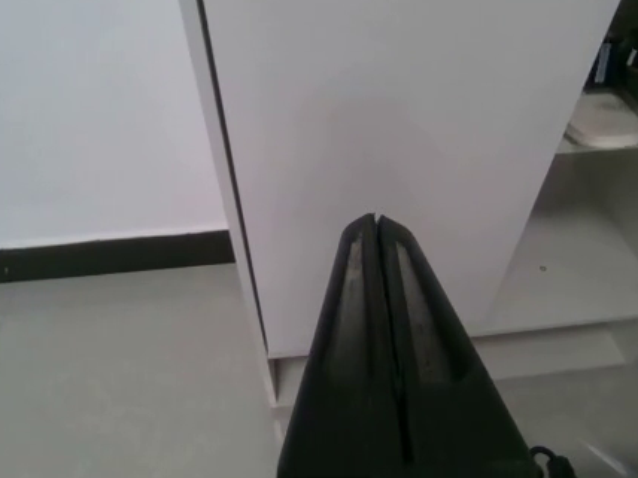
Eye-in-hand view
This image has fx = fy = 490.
The white slippers at (616, 125) has a depth from the camera of 36.6 cm.
Relative to the camera, the spot at (158, 169) sits at a depth of 56.8 cm.
The depth of the spot at (255, 11) is 22.7 cm.
